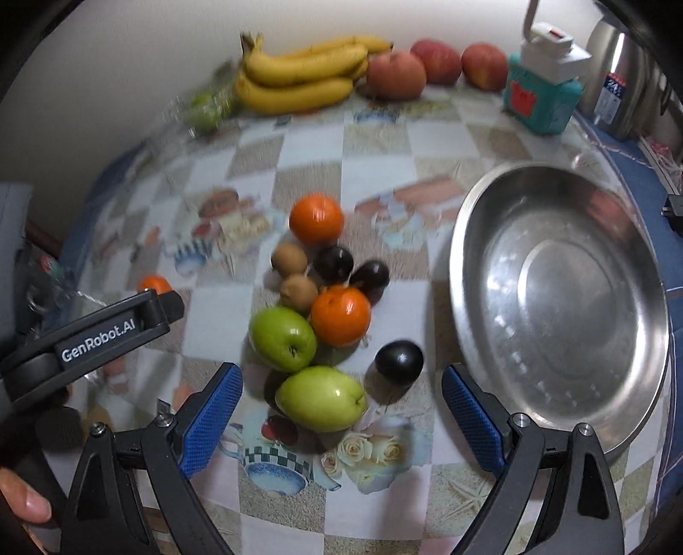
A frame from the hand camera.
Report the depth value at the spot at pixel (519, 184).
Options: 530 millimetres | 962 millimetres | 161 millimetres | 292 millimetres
161 millimetres

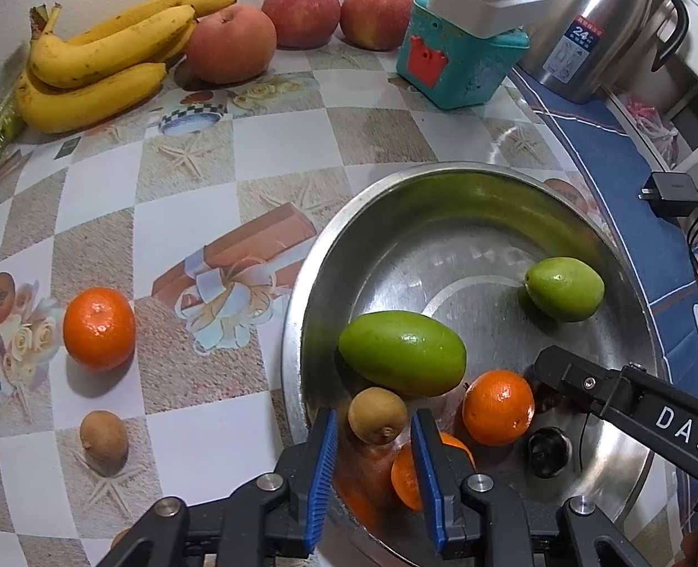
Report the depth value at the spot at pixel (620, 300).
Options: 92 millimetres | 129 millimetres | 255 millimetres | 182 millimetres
182 millimetres

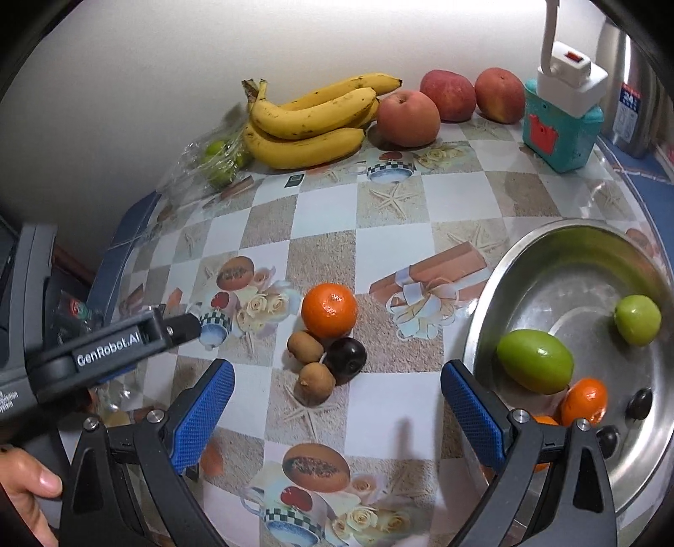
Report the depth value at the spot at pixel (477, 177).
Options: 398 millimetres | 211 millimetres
211 millimetres

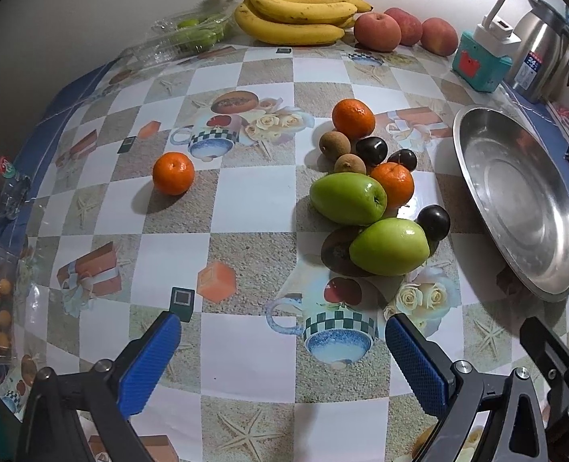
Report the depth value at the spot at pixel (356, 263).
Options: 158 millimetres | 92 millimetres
158 millimetres

